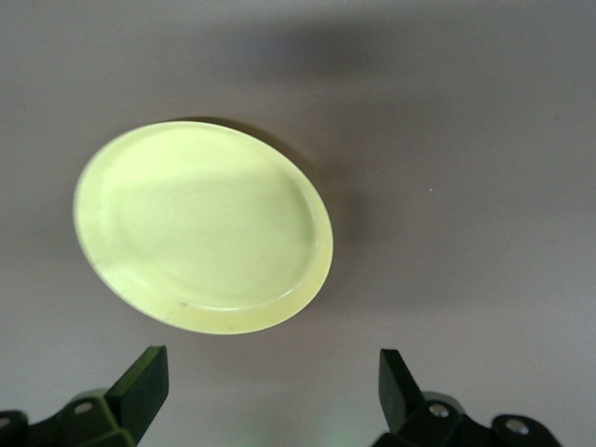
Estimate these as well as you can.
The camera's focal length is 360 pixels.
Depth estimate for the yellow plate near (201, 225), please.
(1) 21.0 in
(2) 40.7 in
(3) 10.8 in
(3)
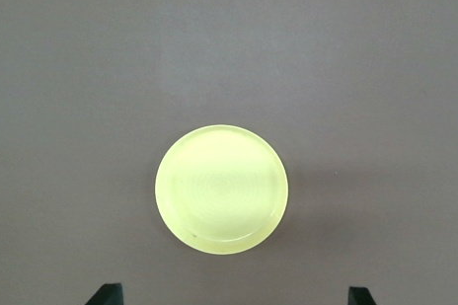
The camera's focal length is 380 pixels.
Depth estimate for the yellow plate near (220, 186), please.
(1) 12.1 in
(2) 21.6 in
(2)
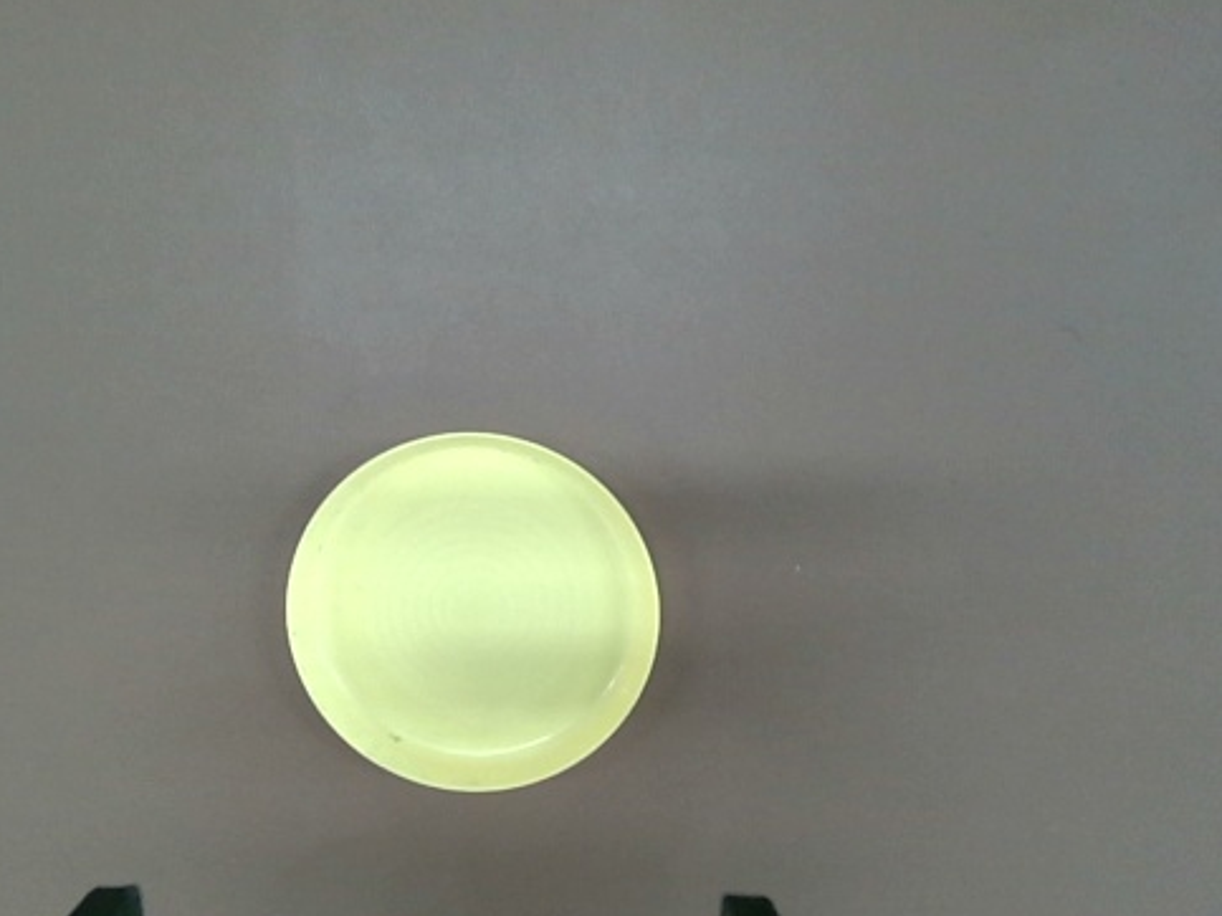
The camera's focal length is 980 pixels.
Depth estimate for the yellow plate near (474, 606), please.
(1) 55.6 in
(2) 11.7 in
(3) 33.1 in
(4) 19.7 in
(4)
